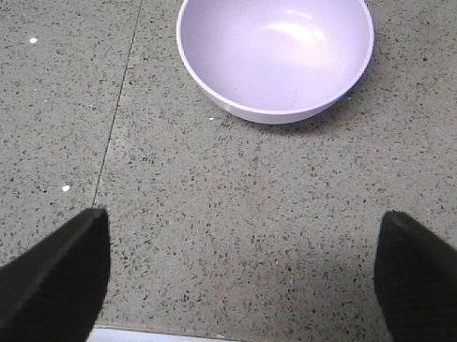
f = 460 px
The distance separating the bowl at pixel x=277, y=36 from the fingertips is 10 inches.
